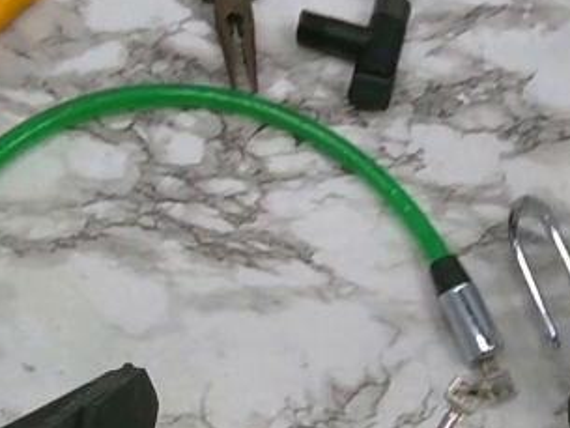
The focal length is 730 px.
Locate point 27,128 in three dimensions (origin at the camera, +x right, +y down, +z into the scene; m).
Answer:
(-0.130, -0.043, 0.405)

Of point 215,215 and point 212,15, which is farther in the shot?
point 212,15

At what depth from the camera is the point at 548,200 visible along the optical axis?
42.8cm

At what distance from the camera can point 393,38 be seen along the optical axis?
0.440 metres

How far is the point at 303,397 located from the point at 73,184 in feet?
0.537

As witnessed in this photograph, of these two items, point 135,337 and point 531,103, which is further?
point 531,103

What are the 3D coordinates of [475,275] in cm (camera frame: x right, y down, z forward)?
(10.7, 3.4, 40.3)

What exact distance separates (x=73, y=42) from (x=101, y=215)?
0.356ft

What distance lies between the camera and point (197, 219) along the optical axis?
1.322ft

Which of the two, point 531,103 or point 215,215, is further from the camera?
point 531,103

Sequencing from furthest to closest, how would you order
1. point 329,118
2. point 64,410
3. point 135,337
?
point 329,118
point 135,337
point 64,410

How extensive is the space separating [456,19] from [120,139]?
0.741 ft

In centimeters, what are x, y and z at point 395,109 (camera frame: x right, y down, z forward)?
(6.7, -6.2, 44.6)

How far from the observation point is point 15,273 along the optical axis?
0.382 metres

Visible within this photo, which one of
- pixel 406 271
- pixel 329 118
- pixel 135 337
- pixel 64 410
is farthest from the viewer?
pixel 329 118

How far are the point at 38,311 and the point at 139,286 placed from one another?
0.159 feet

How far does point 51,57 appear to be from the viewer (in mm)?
438

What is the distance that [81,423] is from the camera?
11.9 centimetres

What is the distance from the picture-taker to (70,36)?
17.51 inches

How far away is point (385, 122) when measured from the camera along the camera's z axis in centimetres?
44.1

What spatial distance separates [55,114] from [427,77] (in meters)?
0.215

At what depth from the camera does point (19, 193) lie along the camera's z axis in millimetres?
400

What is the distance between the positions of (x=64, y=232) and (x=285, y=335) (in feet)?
0.405
